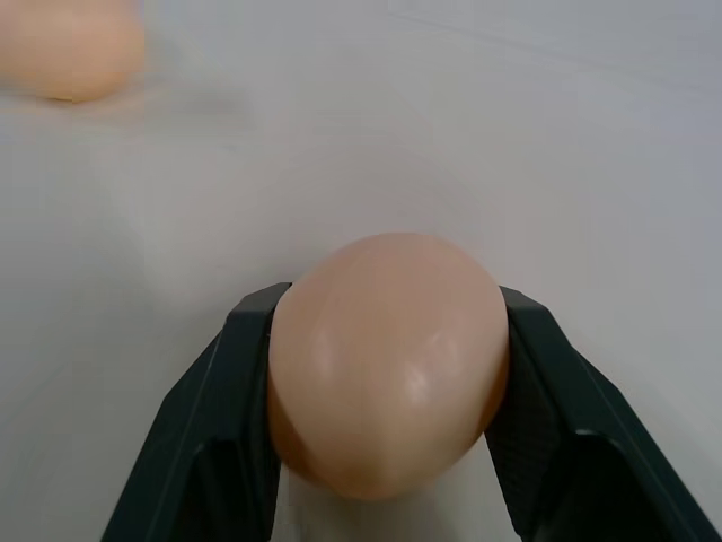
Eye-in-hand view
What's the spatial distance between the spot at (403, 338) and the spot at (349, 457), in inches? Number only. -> 0.7
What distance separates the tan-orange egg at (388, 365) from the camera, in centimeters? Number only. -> 6.2
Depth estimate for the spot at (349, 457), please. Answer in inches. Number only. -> 2.5
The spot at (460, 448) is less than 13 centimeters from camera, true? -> yep
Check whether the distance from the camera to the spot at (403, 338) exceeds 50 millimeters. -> yep
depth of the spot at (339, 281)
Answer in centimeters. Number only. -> 7.0
